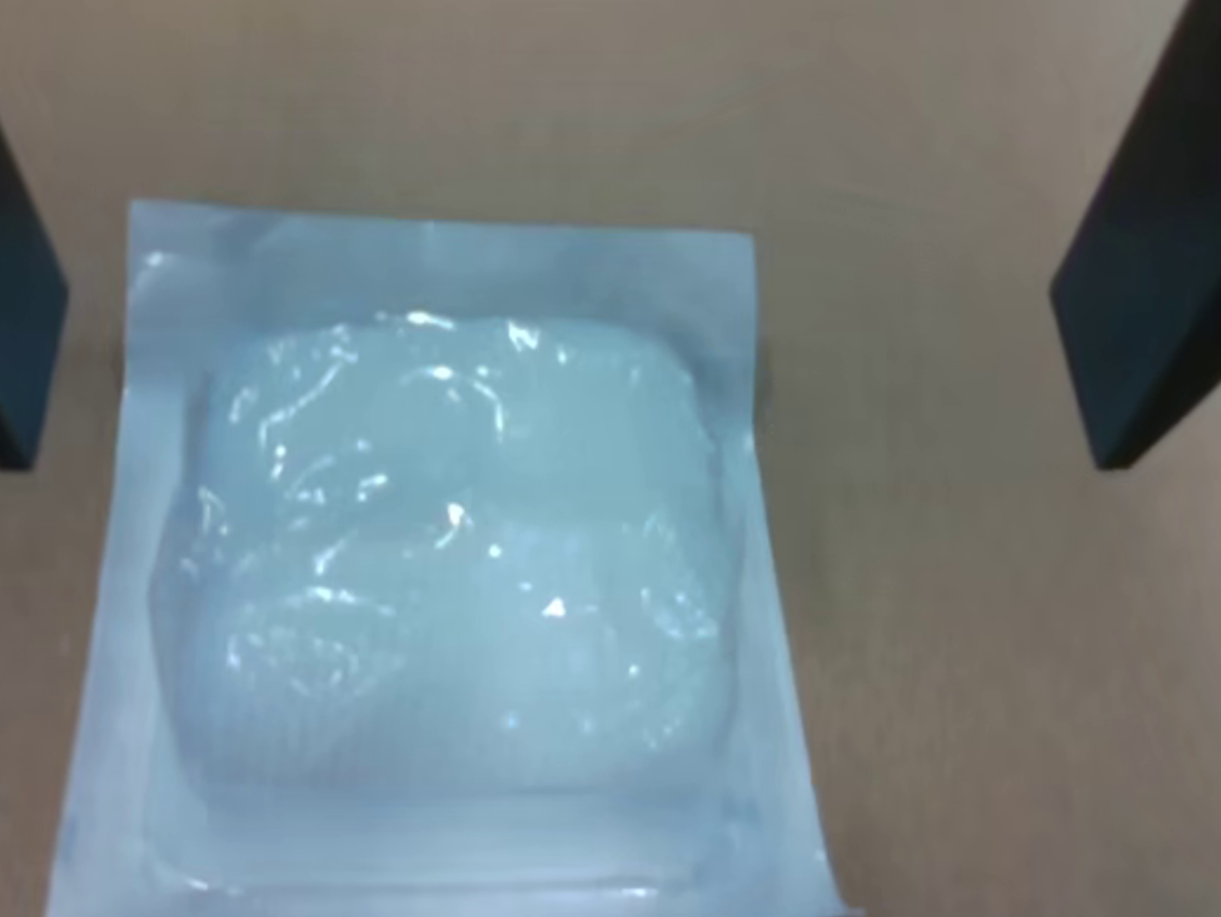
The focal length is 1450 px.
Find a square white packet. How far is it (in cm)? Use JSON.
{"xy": [444, 698], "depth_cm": 12.0}
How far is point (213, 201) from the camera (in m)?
0.182
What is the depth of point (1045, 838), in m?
0.148
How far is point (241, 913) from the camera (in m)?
0.131
